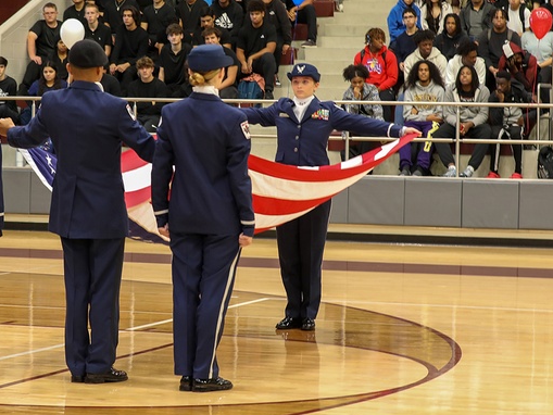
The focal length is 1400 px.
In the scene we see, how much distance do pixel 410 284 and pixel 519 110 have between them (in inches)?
184

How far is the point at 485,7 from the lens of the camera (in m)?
17.9

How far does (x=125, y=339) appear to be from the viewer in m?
9.49

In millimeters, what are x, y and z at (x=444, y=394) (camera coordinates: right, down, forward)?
(918, 1021, 7692)

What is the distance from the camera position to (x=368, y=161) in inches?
411

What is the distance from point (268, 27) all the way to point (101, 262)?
1055cm

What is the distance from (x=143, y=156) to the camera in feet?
26.3

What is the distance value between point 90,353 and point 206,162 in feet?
4.17

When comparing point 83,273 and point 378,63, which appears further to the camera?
point 378,63

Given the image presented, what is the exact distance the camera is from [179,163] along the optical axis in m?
7.92

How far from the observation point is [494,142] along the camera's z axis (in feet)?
53.8

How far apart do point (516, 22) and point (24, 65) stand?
704cm

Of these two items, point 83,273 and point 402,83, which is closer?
point 83,273

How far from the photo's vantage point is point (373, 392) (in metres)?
7.73

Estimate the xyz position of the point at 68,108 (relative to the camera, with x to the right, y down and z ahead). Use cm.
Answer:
(-119, -57, 798)

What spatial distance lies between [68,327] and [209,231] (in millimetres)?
1011

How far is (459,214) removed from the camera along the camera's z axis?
16.7m

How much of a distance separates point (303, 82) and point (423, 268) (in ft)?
14.9

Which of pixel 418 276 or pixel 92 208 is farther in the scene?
pixel 418 276

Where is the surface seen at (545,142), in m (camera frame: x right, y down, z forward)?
(3.08, -0.74, 16.07)

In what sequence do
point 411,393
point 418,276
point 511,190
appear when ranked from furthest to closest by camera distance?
point 511,190
point 418,276
point 411,393

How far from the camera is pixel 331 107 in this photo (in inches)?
401

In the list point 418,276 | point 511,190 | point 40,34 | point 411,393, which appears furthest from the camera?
point 40,34
